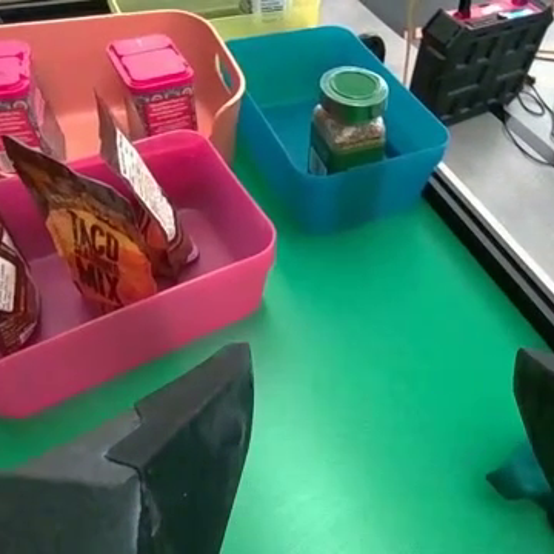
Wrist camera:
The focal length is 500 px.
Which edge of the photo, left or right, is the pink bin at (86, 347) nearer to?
Left.
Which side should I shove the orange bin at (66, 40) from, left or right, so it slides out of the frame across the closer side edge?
Right.
